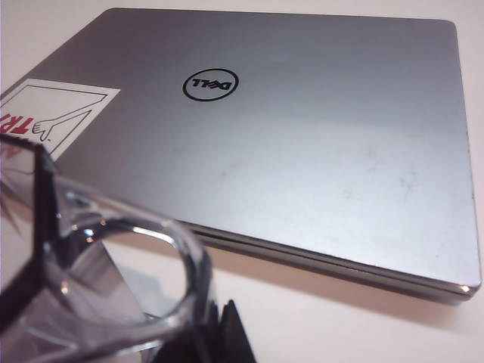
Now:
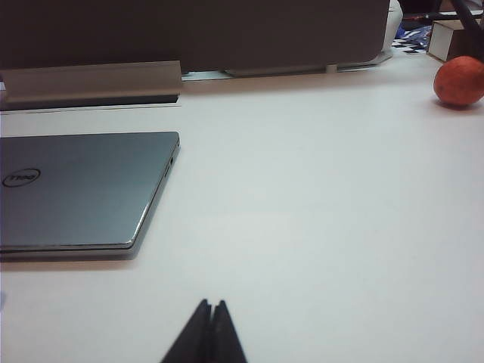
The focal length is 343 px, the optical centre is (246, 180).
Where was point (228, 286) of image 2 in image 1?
out of view
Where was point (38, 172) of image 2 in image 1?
[234, 78]
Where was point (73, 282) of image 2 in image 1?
[345, 334]
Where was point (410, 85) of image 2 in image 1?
out of view
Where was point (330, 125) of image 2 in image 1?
out of view
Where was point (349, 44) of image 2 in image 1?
out of view
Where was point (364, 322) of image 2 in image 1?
out of view
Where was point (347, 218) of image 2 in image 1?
out of view
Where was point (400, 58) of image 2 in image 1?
out of view
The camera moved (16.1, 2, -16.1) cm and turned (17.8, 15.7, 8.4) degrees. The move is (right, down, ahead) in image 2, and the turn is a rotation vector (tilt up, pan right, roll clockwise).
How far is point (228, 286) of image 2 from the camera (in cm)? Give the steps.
In image 1: out of view, so can't triangulate
Depth by eye: about 27.8 cm
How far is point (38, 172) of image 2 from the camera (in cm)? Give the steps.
In image 1: (234, 78)
Lens distortion: small
Corrected for the turn = (234, 78) rotated by (-17.8, -15.7, -8.4) degrees = (131, 195)
Parallax in x = 131 - 38 = 93 px
Pixels from centre = 131 - 246 = -115 px
Depth = (focal length * move right - pixels from centre * move ahead) / parallax = (343 * 16.1 - (-115) * (-16.1)) / 93 = (5522.3 - 1851.5) / 93 = 3670.8 / 93 = 39.5 cm
